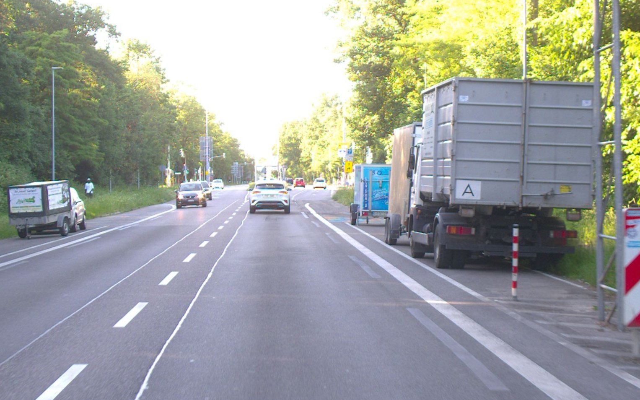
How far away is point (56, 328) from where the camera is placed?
14851 mm

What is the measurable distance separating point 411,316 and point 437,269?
859 centimetres

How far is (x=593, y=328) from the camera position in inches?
595

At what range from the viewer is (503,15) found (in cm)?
7531

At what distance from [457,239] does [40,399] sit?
14.6m

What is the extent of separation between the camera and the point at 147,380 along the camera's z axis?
1080 cm

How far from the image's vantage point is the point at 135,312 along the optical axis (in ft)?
53.1

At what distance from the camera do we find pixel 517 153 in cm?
2326

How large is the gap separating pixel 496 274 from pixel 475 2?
5437cm

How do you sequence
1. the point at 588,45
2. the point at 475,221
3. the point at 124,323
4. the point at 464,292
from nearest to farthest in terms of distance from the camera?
1. the point at 124,323
2. the point at 464,292
3. the point at 475,221
4. the point at 588,45

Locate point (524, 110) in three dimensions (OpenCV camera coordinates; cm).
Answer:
(331, -143, 2326)

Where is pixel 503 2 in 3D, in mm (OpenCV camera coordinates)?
(9683, -10360, 75945)

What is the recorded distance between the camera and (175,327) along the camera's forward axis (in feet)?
48.2

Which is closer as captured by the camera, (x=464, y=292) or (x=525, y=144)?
(x=464, y=292)

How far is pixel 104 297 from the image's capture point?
1832 cm

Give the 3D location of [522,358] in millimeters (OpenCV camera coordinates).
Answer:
(1745, 1360, 12427)

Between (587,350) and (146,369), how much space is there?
408cm

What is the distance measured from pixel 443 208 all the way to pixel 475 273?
14.9ft

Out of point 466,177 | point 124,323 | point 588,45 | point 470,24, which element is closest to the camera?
point 124,323

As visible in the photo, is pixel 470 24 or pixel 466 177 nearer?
pixel 466 177

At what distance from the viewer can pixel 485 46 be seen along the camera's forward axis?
66.5m

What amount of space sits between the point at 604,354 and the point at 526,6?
62296 mm

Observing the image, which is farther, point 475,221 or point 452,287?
point 475,221
